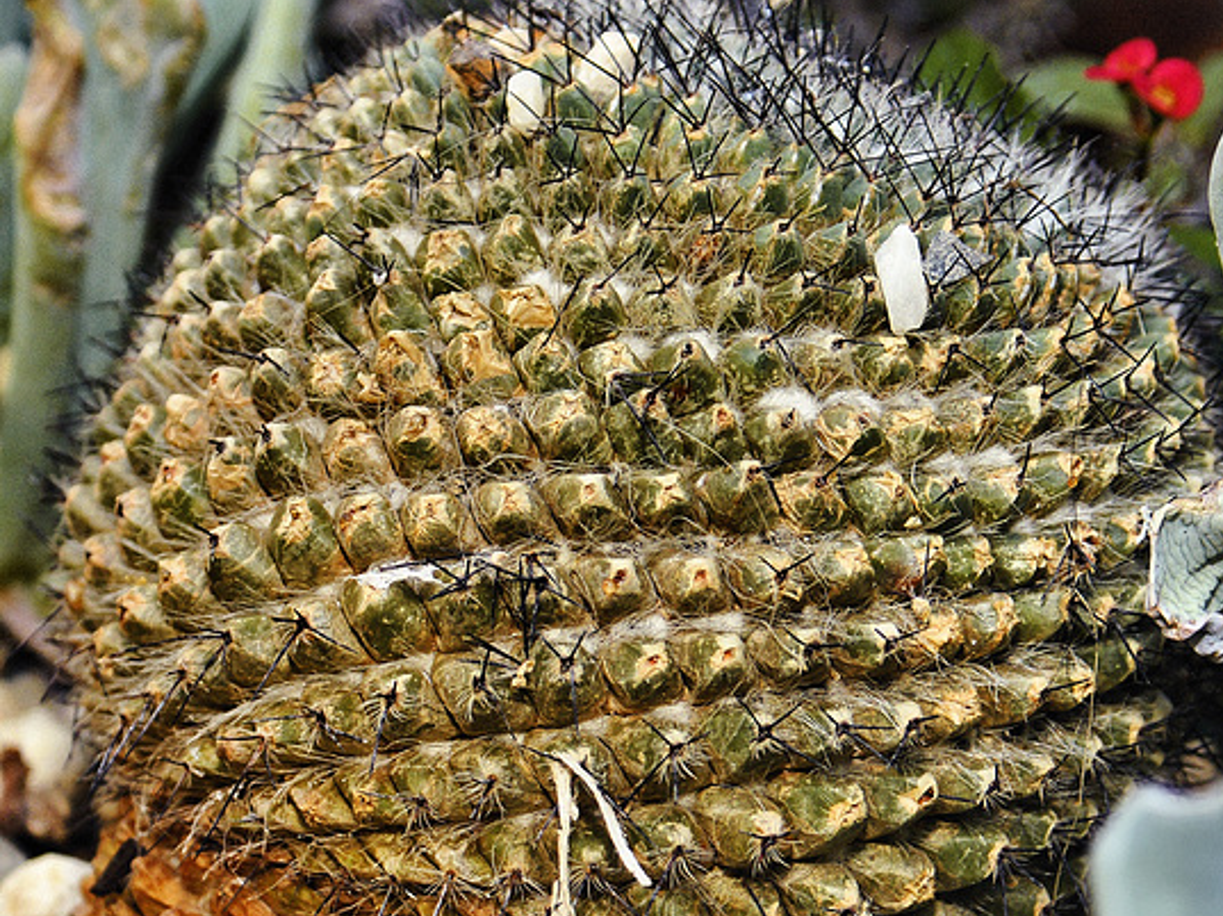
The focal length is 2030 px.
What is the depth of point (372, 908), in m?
0.27
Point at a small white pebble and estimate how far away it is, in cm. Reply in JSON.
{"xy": [903, 281], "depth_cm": 27.8}
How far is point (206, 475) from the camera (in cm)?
28.0
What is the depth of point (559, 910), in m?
0.26
